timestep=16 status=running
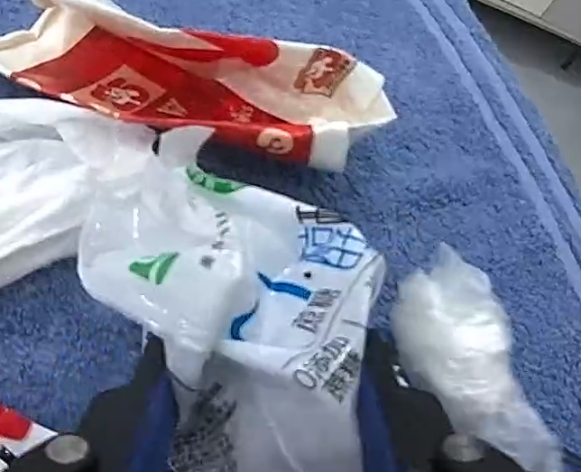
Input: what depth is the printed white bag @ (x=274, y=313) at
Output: Somewhere near 11cm.
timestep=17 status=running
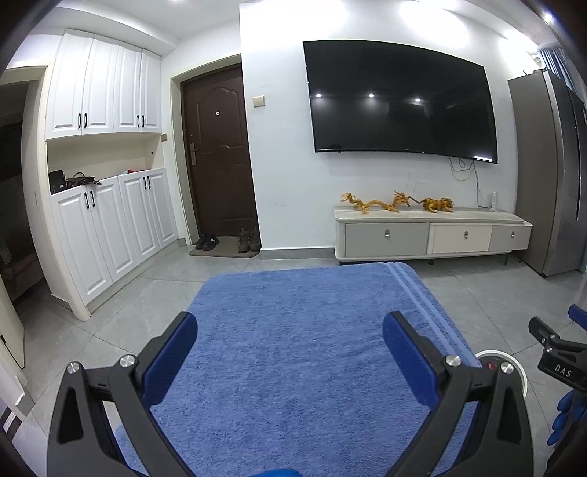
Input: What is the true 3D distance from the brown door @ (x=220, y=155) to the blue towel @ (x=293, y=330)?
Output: 226cm
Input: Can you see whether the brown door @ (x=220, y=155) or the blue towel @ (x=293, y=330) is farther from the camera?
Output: The brown door is further.
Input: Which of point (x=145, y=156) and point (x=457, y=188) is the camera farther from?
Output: Point (x=145, y=156) sits farther back.
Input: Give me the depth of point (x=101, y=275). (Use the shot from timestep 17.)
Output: It's roughly 131cm from the lens.
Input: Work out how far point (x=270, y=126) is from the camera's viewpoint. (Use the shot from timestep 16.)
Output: Depth: 17cm.
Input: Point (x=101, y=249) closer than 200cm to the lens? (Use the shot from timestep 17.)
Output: yes
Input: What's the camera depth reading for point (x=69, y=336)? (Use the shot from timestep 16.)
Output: I'd estimate 14cm.
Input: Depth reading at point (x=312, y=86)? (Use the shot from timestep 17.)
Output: The depth is 124cm.
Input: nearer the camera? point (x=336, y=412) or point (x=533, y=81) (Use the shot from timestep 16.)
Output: It looks like point (x=336, y=412) is nearer.
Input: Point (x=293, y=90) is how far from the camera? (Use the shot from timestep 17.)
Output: About 134cm.
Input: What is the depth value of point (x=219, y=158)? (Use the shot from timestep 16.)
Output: Roughly 19cm.
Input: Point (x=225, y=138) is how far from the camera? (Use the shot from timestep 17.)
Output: That's 213cm.
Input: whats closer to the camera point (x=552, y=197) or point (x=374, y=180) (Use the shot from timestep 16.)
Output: It looks like point (x=374, y=180) is nearer.
